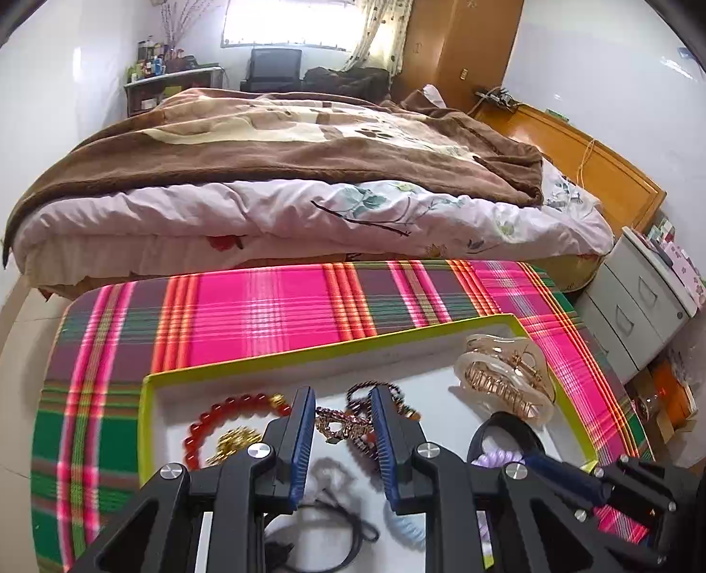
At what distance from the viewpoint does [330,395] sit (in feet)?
0.583

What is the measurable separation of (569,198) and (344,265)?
1117mm

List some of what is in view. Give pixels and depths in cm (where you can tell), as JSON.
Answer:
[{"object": "brown blanket", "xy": [277, 147], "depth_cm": 65.4}, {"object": "black headband", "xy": [505, 432], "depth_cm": 17.6}, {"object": "black hair tie", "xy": [329, 537]}, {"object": "red bead bracelet", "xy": [224, 412]}, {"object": "dark beaded bracelet", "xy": [364, 416]}, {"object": "pink-and-green plaid cloth", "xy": [272, 309], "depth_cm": 22.6}]

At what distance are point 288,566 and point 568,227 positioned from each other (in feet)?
3.388

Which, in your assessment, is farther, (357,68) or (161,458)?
(357,68)

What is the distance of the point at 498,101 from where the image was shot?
1.500 m

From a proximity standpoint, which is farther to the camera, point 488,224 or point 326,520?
point 488,224

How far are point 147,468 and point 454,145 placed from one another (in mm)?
1410

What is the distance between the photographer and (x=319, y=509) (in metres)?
0.123

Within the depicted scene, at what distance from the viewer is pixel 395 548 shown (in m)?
0.111

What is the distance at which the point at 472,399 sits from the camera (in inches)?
7.62

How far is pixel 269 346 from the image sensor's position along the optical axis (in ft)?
0.657

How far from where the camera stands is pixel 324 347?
0.170m

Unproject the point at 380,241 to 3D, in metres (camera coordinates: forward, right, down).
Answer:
(0.539, 0.050, -0.084)

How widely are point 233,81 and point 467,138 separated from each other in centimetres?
189.1

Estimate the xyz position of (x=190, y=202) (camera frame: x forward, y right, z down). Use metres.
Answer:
(0.433, -0.274, -0.151)

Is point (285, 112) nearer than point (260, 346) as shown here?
No

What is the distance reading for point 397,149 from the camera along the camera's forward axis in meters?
0.826
